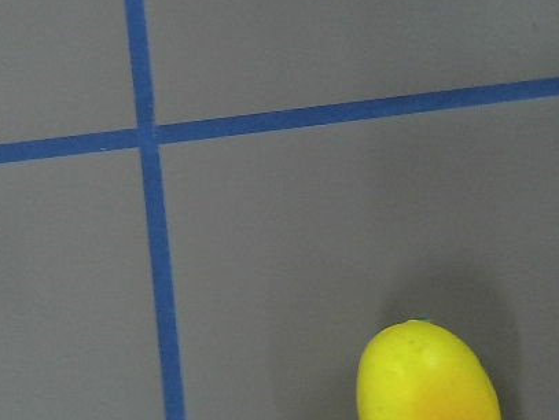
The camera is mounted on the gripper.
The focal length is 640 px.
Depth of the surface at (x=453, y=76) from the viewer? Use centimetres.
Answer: 27.4
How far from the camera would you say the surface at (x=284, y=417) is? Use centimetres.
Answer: 26.4
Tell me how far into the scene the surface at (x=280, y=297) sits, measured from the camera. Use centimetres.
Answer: 26.4
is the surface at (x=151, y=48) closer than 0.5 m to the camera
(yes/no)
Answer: Yes.
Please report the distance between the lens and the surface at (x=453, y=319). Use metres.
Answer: 0.273
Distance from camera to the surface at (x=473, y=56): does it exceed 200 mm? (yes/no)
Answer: Yes.
